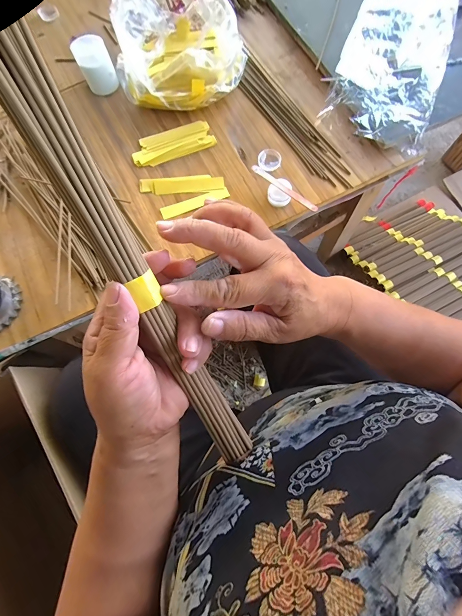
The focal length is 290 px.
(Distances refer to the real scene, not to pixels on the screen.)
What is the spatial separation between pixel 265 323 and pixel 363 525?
0.124 metres

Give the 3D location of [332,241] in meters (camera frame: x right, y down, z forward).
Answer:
(0.278, -0.183, 0.785)

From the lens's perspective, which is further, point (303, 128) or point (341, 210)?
point (341, 210)

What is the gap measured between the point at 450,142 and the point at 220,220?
1.194 metres

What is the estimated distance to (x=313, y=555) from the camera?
15.2 centimetres

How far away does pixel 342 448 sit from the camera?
0.208m

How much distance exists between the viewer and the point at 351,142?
0.477 meters

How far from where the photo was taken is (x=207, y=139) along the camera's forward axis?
0.493 m

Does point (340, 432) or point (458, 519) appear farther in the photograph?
point (340, 432)

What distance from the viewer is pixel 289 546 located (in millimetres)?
164

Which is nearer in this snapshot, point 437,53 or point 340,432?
point 340,432

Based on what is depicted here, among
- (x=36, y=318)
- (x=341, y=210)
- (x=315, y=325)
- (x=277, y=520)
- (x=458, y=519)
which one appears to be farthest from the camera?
(x=341, y=210)

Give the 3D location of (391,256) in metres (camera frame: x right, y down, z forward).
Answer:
(0.432, -0.140, 0.774)

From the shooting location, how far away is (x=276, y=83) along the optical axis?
0.522 meters

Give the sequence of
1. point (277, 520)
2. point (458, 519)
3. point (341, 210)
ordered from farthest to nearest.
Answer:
point (341, 210)
point (277, 520)
point (458, 519)

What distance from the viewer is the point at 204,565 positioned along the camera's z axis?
0.185 metres

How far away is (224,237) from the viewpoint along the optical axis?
0.610 ft

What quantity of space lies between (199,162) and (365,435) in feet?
1.501

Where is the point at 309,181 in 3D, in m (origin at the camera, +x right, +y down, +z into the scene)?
(0.128, -0.206, 0.465)

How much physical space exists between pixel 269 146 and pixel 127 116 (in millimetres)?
261

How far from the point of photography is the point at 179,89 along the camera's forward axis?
0.473 meters

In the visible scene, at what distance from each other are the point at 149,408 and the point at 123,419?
0.016 metres

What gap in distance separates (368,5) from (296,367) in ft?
2.195
